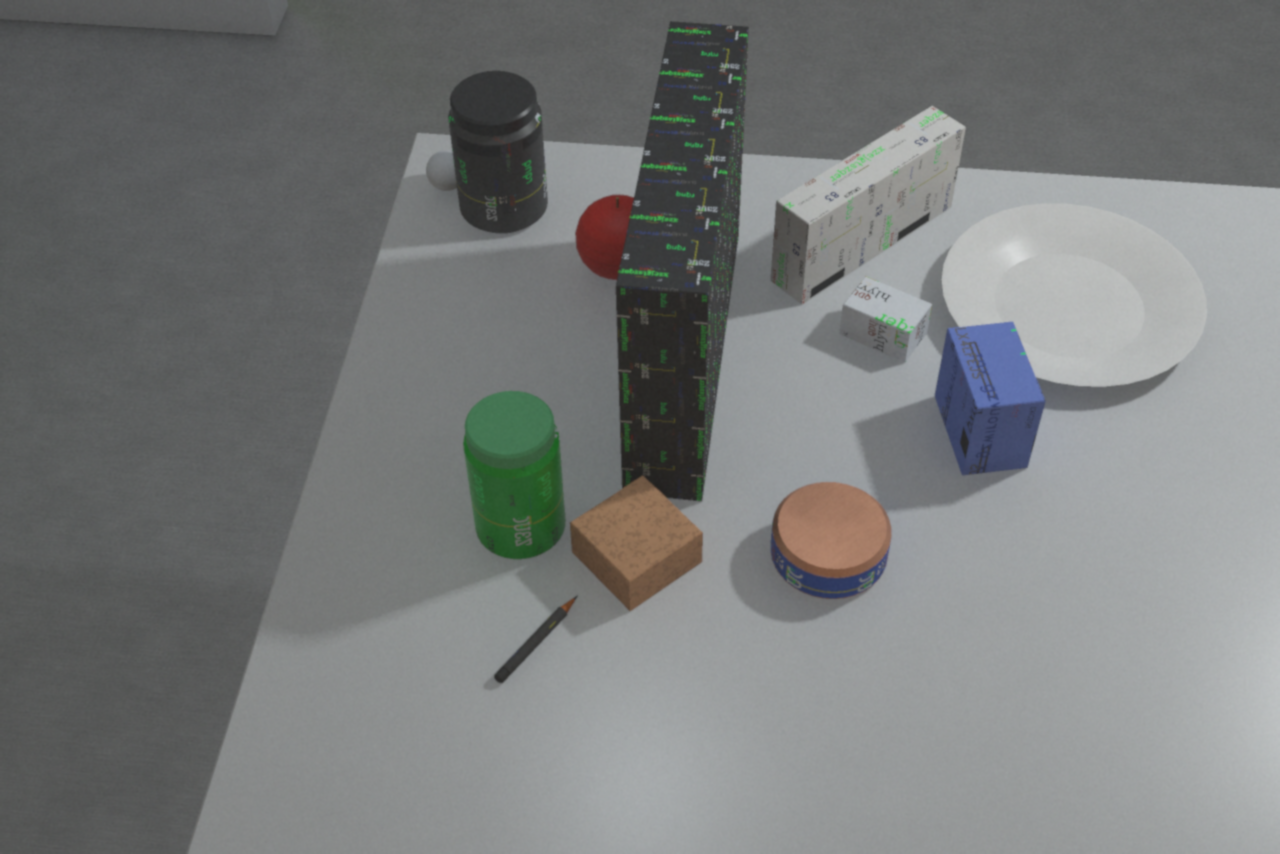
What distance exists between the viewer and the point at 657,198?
1.095 metres

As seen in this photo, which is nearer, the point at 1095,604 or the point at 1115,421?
the point at 1095,604

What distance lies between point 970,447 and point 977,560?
0.280 feet

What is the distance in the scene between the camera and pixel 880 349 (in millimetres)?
1294

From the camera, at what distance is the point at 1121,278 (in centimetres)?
134.4

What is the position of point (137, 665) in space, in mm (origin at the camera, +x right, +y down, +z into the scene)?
(-586, 278, 1869)

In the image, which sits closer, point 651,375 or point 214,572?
point 651,375

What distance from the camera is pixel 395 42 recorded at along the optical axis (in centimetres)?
265.4

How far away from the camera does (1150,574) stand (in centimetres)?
115.1

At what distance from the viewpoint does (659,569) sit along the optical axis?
3.691 ft

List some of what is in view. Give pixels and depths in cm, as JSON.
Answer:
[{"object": "box", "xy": [681, 259], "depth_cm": 105.5}]

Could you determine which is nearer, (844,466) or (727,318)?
(844,466)

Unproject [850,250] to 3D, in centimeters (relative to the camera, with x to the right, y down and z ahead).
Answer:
(17.5, -14.7, 133.4)

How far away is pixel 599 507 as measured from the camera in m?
1.149

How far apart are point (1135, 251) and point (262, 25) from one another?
1743 mm

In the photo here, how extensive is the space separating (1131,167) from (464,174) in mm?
1410

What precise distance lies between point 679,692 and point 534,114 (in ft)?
1.670

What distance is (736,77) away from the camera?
1.181 m
